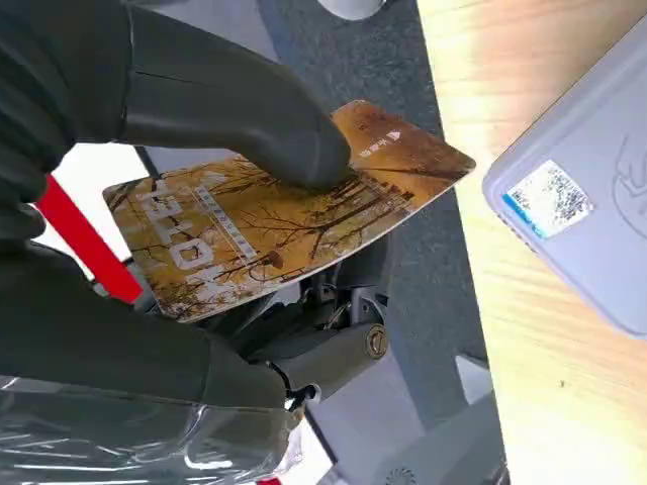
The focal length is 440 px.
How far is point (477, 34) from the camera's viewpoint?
0.164 m

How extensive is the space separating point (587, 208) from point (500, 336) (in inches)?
4.86

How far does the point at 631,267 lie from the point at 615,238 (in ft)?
0.037

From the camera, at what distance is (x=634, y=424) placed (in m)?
0.207

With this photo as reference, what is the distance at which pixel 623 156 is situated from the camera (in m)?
0.121

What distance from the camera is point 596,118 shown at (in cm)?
12.1

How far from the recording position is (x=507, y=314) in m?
0.227

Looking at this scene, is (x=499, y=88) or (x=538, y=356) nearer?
(x=499, y=88)

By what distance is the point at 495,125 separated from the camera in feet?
0.583

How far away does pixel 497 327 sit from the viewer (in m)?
0.238

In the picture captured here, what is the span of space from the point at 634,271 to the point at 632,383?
0.092m

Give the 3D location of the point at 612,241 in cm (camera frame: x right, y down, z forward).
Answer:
(9.3, 0.0, 13.6)

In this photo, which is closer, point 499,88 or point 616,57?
point 616,57

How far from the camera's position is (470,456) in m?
1.300

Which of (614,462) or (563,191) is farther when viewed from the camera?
(614,462)

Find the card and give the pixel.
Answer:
(282, 207)

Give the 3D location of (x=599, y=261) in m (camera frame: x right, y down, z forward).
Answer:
(0.094, 0.006, 0.143)

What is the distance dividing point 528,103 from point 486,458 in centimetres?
146.8
